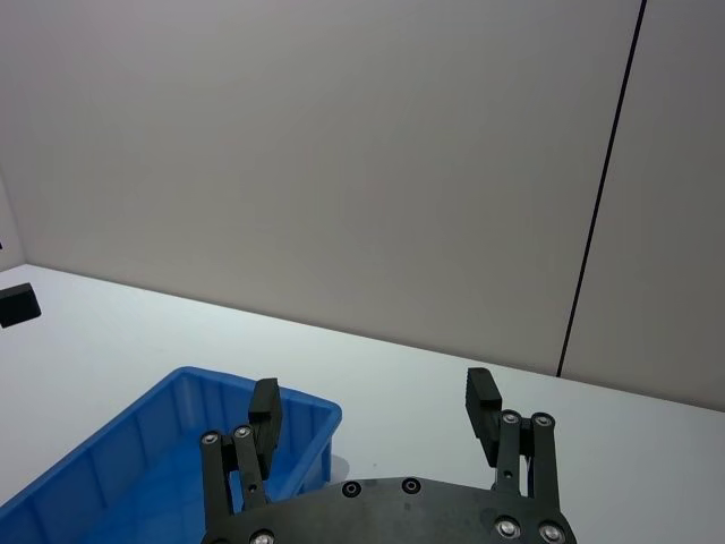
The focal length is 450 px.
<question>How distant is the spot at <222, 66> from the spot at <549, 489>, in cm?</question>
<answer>61.7 cm.</answer>
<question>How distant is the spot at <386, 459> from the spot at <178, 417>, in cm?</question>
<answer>21.2 cm.</answer>
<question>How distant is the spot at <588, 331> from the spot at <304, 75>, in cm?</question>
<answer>47.1 cm.</answer>
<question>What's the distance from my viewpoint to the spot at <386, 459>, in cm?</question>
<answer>43.6 cm.</answer>
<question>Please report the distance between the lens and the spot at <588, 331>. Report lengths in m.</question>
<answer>0.541 m.</answer>
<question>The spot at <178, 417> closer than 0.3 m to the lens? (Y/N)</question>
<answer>N.</answer>
